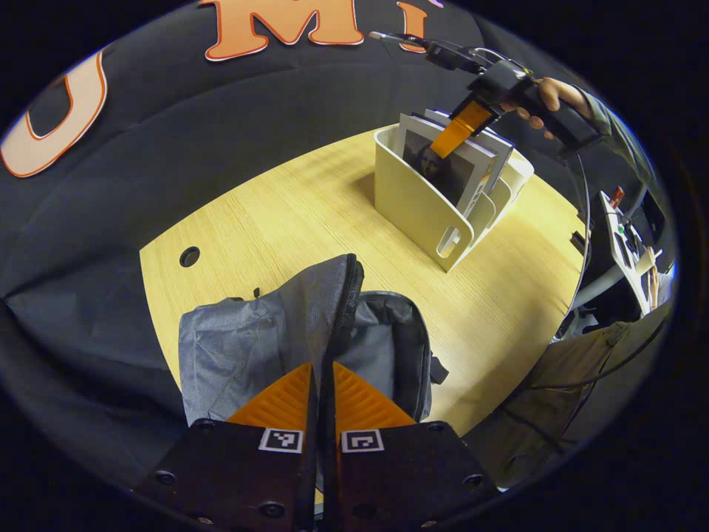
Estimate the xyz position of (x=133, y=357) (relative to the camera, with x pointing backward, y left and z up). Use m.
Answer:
(-0.401, 0.620, -0.304)

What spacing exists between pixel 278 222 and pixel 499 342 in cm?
51.6

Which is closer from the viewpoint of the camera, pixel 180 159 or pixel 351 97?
pixel 180 159

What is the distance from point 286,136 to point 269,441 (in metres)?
0.646

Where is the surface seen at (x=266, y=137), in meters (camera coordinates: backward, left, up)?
(-0.464, 0.197, 0.358)

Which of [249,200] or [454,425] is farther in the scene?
[249,200]

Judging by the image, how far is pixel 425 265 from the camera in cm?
42.8

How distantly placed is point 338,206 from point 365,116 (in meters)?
0.395

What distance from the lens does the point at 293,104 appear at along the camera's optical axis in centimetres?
42.3

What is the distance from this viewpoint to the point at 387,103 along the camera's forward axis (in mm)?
559

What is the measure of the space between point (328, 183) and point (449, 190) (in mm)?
310

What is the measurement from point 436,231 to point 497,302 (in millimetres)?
198

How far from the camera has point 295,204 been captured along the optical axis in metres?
0.502

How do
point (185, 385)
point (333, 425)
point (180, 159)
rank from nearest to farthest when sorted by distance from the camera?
point (333, 425)
point (185, 385)
point (180, 159)

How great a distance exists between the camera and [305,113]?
46.9cm

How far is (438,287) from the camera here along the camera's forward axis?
0.406 meters

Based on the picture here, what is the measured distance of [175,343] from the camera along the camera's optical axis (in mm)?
331

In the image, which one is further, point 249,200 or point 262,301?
point 249,200

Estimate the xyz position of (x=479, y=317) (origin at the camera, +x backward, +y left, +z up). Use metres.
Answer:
(-0.376, -0.229, -0.101)

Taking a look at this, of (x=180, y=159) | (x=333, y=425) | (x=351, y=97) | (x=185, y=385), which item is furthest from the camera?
(x=351, y=97)

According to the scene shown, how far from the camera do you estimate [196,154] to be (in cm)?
37.1

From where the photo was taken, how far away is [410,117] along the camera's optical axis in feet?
0.930

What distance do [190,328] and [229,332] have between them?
79 mm
